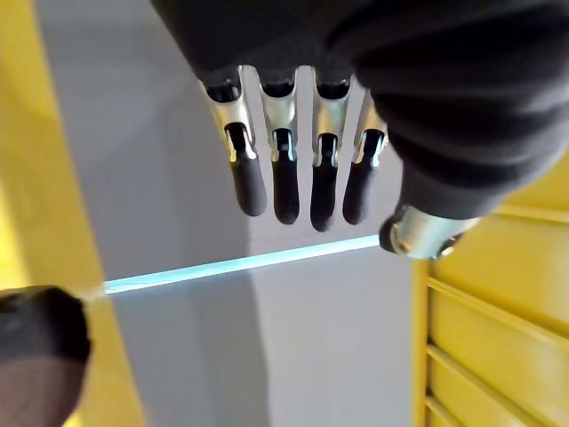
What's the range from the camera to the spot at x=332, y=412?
Close to 966 millimetres.
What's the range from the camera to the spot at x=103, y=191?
Close to 647 millimetres.
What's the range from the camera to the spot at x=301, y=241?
Close to 826 millimetres.
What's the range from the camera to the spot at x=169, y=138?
Close to 671 millimetres.
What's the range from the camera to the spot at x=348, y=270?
Close to 893 millimetres.
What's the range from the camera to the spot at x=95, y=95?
Close to 611 millimetres.
